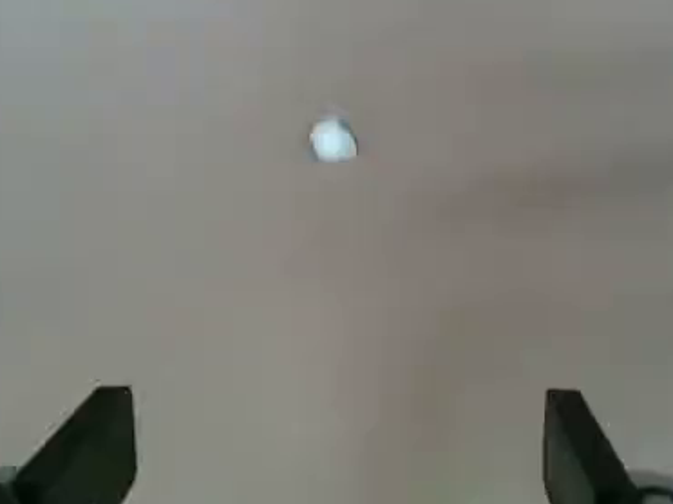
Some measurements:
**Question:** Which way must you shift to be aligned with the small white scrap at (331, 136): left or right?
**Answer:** Left

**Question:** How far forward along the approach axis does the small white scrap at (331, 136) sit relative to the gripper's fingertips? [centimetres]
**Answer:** ~40 centimetres

